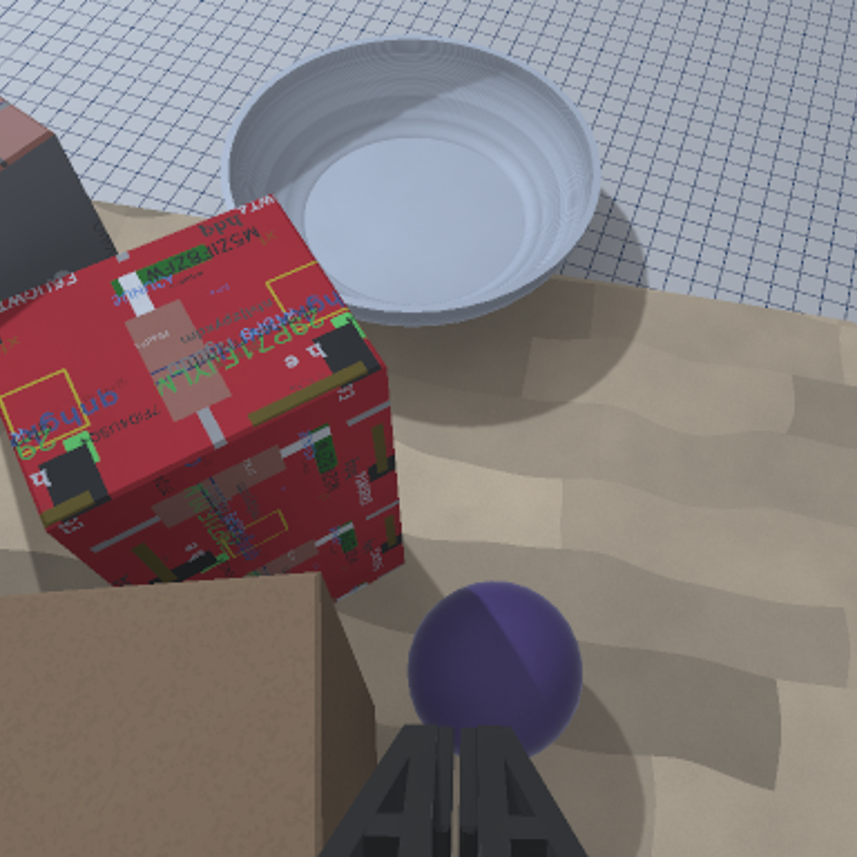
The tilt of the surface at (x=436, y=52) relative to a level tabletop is 77°.
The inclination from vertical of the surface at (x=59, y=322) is 90°.
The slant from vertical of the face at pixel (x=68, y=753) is 90°.
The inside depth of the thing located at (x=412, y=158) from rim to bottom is 3.1 centimeters.
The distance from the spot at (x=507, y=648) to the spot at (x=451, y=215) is 19.2 centimeters.
